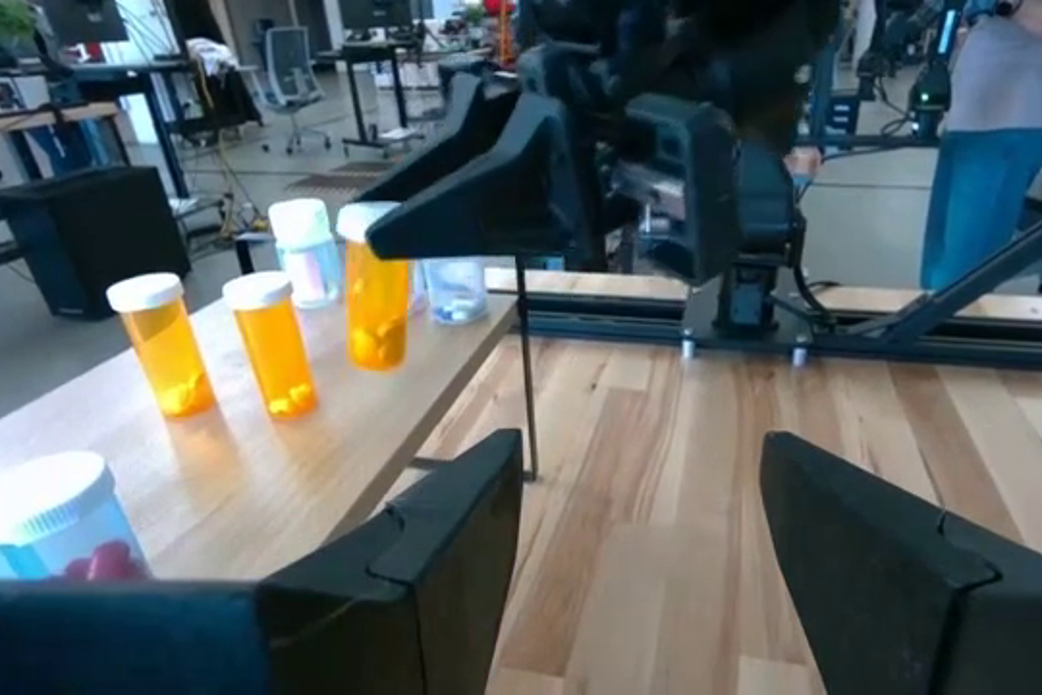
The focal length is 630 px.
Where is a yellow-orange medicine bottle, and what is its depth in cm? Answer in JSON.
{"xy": [381, 290], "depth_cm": 22.9}
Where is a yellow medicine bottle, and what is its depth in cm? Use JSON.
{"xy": [143, 298], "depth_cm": 26.3}
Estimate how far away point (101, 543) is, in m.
0.160
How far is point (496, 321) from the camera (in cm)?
36.8
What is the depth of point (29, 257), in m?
2.632
